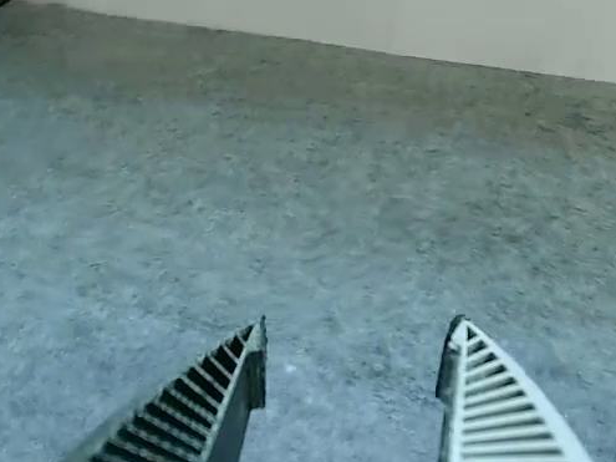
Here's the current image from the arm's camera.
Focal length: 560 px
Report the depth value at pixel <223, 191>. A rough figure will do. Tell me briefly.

The distance between the lens and pixel <223, 191> is 35 cm.

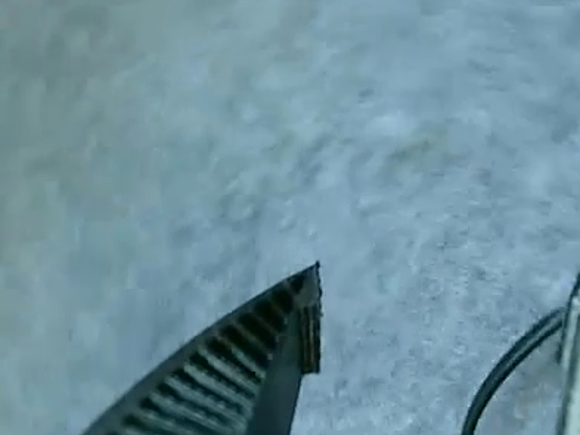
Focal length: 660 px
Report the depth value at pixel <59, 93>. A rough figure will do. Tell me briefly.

The distance between the lens and pixel <59, 93> is 26 cm.

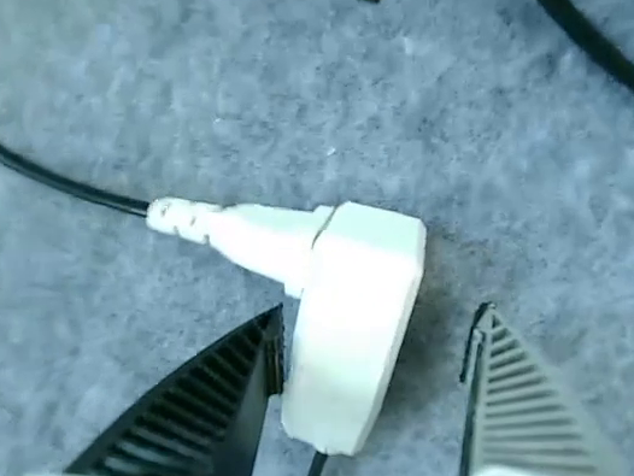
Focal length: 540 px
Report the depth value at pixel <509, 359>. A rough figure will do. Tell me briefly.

The distance between the lens and pixel <509, 359> is 11 cm.

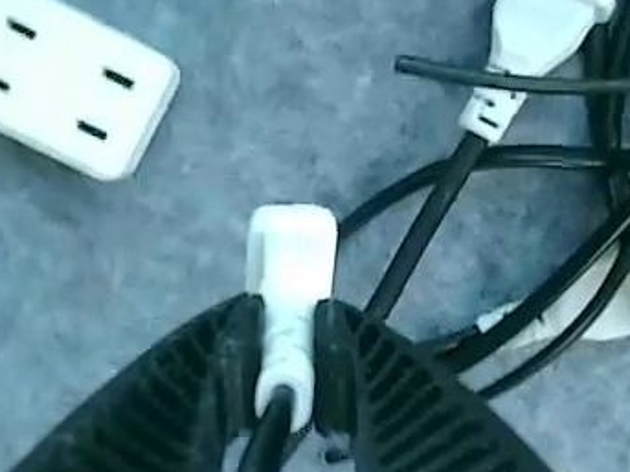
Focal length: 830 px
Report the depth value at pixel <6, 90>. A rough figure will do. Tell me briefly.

The distance between the lens and pixel <6, 90> is 17 cm.

